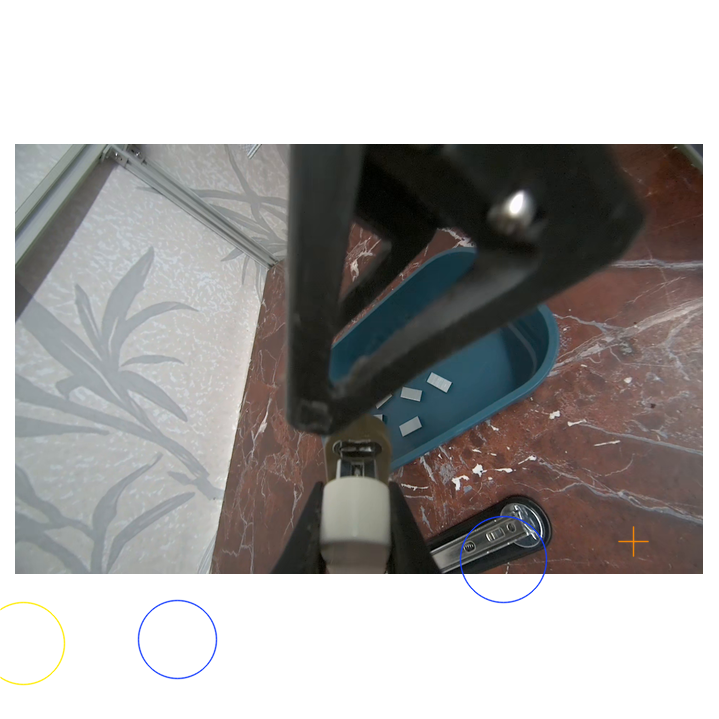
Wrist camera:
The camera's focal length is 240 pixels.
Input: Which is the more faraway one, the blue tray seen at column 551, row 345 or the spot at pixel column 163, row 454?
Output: the spot at pixel column 163, row 454
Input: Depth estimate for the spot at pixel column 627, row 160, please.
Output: 241 mm
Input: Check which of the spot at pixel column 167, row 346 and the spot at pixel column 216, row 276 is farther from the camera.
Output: the spot at pixel column 216, row 276
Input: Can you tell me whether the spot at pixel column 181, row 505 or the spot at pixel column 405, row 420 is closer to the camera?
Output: the spot at pixel column 405, row 420
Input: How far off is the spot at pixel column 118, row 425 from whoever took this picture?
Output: 423 mm
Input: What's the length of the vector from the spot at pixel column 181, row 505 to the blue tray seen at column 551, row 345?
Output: 623 mm
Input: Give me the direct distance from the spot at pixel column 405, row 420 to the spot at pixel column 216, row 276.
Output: 613 mm
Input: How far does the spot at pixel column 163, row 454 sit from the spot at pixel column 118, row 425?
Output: 88 mm
